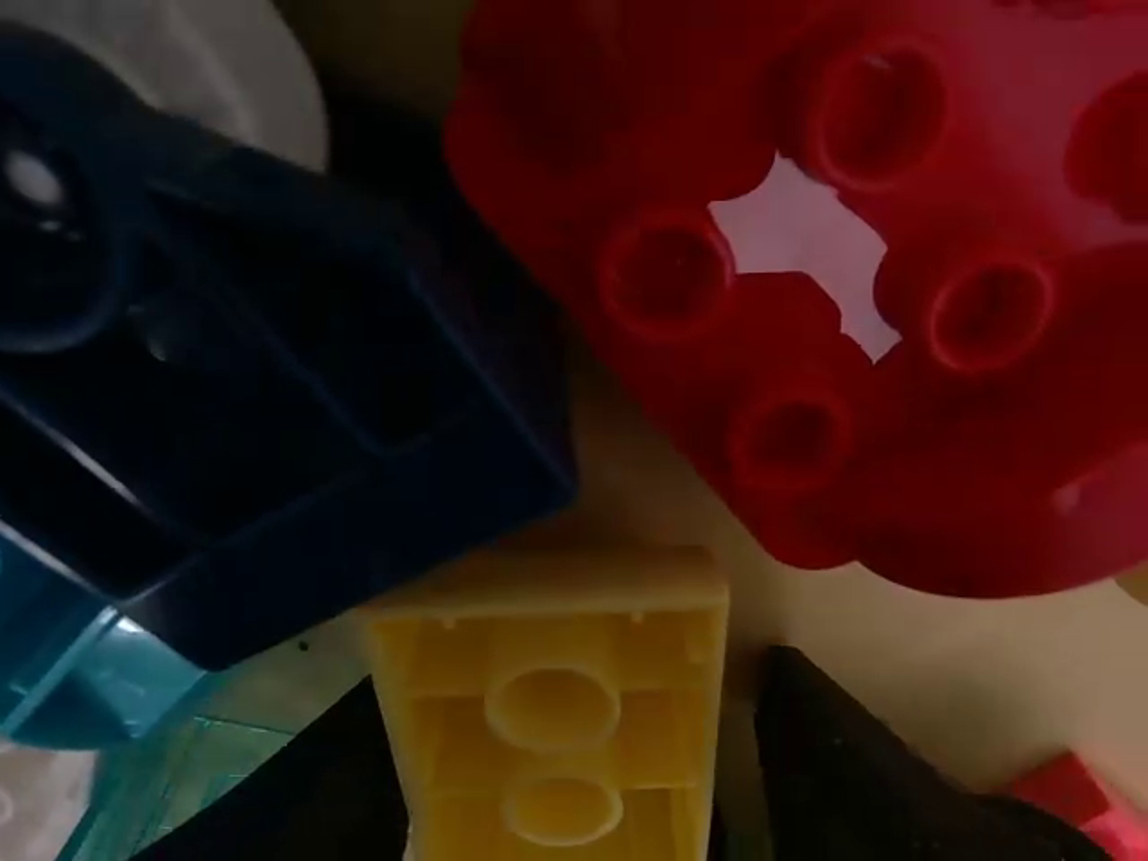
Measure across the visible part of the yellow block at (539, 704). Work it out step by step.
Actual size ≈ 3.5 cm
Endpoints: (381, 704), (718, 704)
Size in pixels = 718 - 381 = 337 px
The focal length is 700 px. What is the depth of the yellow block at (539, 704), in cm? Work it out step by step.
Depth = focal length · actual size / size in pixels = 700 · 3.5 / 337 = 7.3 cm
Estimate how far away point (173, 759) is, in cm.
9.6
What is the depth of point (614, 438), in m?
0.08
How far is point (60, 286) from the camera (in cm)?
3.7
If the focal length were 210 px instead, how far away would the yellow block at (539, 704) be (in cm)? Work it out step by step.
Depth = focal length · actual size / size in pixels = 210 · 3.5 / 337 = 2.2 cm
